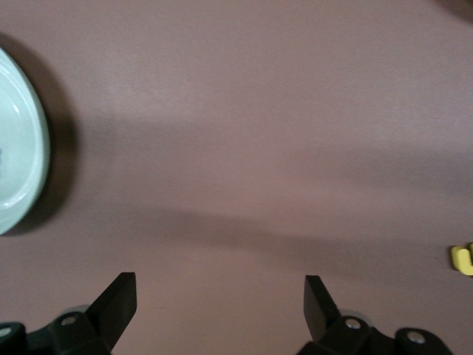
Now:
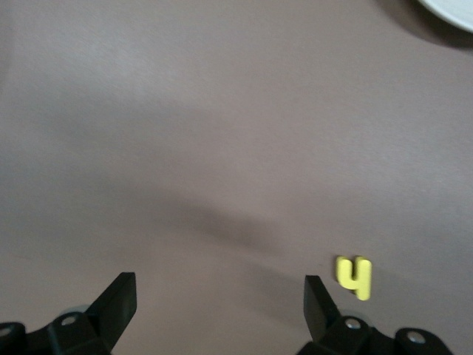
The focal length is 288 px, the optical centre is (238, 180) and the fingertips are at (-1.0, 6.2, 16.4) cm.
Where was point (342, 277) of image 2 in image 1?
[462, 265]
